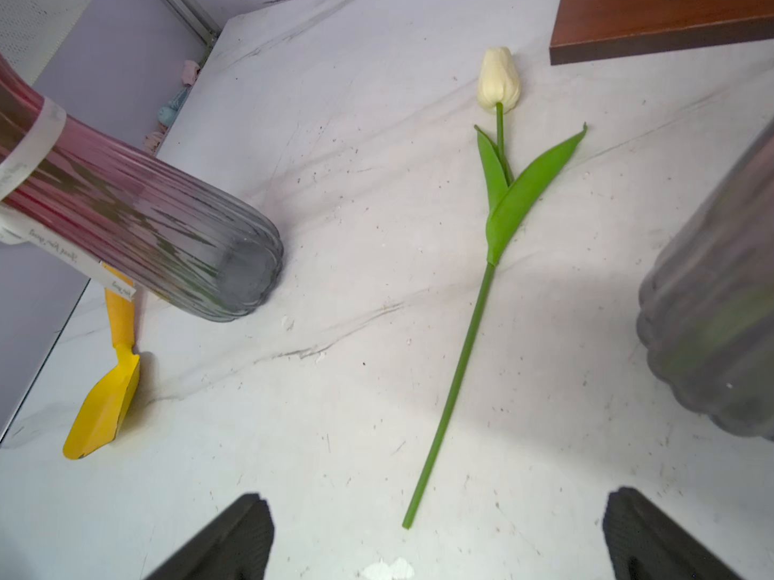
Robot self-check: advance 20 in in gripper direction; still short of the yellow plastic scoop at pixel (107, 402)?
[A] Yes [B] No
B

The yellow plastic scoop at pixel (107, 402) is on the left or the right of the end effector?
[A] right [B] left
B

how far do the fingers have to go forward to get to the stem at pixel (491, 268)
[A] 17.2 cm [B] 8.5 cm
A

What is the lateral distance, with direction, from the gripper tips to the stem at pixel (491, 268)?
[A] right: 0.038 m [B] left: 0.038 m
A

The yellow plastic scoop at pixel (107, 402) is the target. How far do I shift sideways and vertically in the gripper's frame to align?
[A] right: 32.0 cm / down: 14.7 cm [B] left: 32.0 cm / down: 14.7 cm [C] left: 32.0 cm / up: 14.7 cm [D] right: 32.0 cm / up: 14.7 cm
B

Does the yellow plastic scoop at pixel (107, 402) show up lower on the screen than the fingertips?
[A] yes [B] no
B

